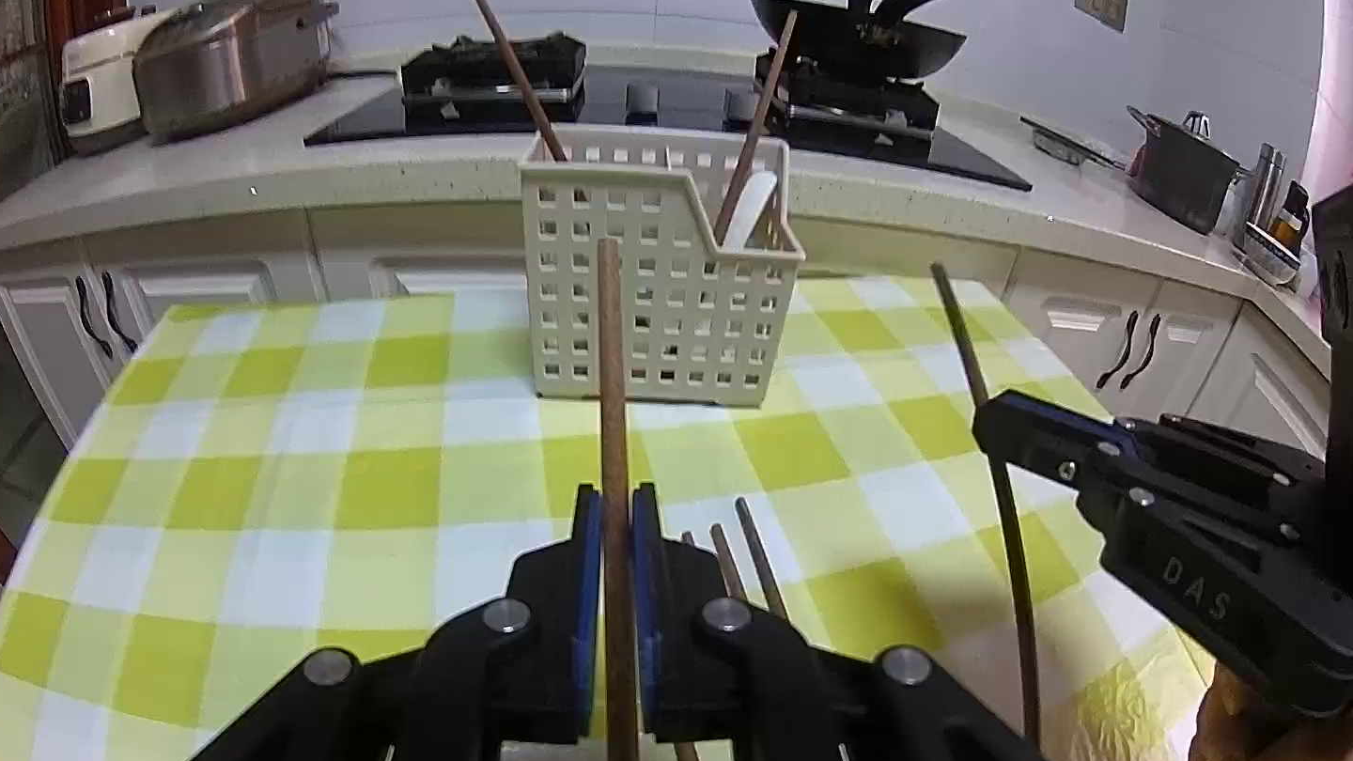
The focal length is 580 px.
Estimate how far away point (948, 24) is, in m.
0.84
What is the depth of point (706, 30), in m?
0.89
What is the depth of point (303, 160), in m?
0.47
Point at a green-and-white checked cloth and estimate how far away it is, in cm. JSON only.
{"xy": [263, 456], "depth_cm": 29.8}
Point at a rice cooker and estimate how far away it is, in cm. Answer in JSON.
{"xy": [228, 53], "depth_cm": 57.1}
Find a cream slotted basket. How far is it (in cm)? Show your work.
Location: (656, 298)
Opposite edges: (524, 259), (797, 274)
Apparent span = sqrt((797 - 524)**2 + (274 - 259)**2) = 273 px
Real span ~ 14.4 cm
Depth = focal length * real span / apparent span = 580 * 14.4 / 273 = 30.6 cm
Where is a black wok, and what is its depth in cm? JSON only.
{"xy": [863, 34], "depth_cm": 54.2}
